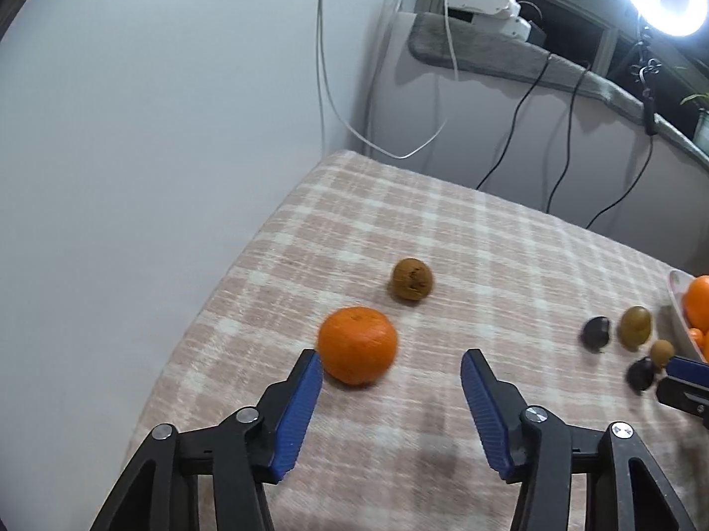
Does the brown fruit at pixel (x=413, y=279) stretch wider than 5 centimetres? Answer yes or no.
no
Estimate the orange fruit at pixel (x=357, y=340)'s real width, not how big it looks in the image.
3.8 centimetres
how far is the orange fruit at pixel (x=357, y=340) from the dark fruit at pixel (x=595, y=335) in real life
17.0 centimetres
